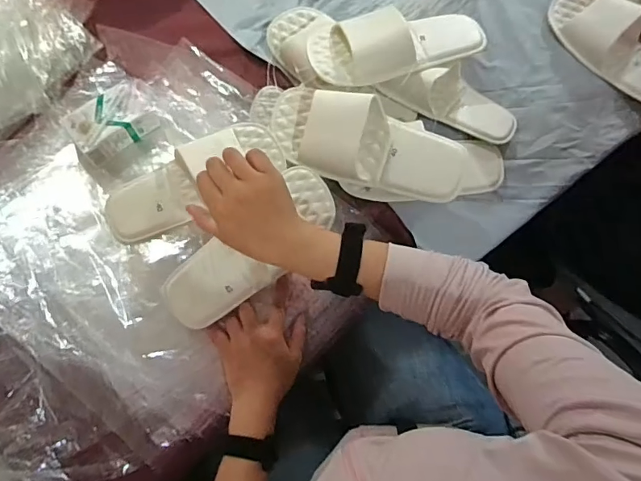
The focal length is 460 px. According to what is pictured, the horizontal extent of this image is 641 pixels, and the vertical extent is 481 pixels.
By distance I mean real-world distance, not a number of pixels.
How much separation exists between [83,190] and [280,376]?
0.352 meters

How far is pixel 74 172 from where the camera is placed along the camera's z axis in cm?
61.1

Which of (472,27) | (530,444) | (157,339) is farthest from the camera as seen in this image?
(472,27)

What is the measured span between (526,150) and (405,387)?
373 mm

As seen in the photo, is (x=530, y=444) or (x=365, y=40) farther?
(x=365, y=40)

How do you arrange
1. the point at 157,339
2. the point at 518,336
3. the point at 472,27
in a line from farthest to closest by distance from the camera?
the point at 472,27, the point at 157,339, the point at 518,336

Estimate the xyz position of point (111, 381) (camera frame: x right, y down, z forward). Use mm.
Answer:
(-235, 158, 518)

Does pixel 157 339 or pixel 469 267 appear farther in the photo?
pixel 157 339

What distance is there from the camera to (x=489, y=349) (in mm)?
389

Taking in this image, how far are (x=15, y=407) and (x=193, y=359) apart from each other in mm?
198

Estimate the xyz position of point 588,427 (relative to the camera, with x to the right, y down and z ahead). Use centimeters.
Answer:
(15.6, 10.9, 26.8)

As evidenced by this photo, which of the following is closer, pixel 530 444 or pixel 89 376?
pixel 530 444

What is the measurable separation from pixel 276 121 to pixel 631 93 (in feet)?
1.649

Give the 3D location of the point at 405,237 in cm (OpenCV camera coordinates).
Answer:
(11.3, -0.4, 61.4)

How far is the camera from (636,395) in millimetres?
285

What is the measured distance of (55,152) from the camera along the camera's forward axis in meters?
0.622

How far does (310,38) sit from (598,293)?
61.8 cm

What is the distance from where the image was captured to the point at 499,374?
1.240ft

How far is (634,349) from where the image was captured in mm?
731

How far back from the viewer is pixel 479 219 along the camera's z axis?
2.068 feet

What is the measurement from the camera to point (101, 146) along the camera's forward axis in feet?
1.981

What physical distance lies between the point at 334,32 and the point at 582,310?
0.631m

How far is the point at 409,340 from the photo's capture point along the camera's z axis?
646mm
